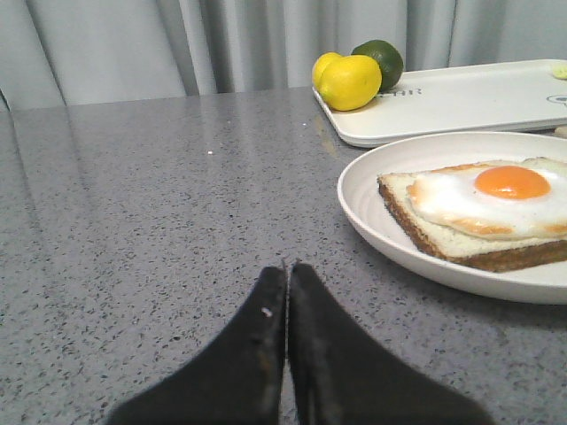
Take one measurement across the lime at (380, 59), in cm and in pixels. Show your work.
Actual span ≈ 6.8 cm
Endpoints: (367, 41), (397, 82)
Span in the image = sqrt((397 - 367)^2 + (82 - 41)^2) = 51 px
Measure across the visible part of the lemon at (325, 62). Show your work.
Actual span ≈ 5.0 cm
Endpoints: (312, 81), (333, 52)
Span in the image = sqrt((333 - 312)^2 + (81 - 52)^2) = 36 px
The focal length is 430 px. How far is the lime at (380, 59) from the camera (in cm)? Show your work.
Distance from the camera = focal length * actual span / span in the image = 430 * 6.8 / 51 = 57.3 cm
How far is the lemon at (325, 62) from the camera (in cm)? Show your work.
Distance from the camera = focal length * actual span / span in the image = 430 * 5.0 / 36 = 59.7 cm
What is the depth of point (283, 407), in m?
0.189
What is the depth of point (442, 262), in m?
0.199
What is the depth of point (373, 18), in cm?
66.3
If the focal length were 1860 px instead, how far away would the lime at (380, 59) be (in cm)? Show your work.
Distance from the camera = focal length * actual span / span in the image = 1860 * 6.8 / 51 = 248.0 cm
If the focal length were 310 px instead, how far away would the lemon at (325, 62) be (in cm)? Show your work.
Distance from the camera = focal length * actual span / span in the image = 310 * 5.0 / 36 = 43.1 cm
